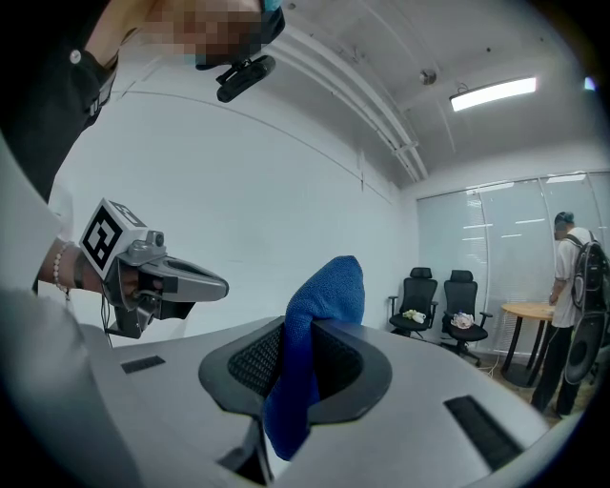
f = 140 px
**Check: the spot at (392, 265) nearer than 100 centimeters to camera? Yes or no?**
no

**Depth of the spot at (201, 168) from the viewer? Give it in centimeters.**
68.2 centimeters

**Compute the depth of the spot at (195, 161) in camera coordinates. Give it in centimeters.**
65.9 centimeters

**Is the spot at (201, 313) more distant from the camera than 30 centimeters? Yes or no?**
yes

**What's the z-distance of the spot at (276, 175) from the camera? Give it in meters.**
0.961 meters

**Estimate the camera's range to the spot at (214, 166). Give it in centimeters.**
72.6 centimeters

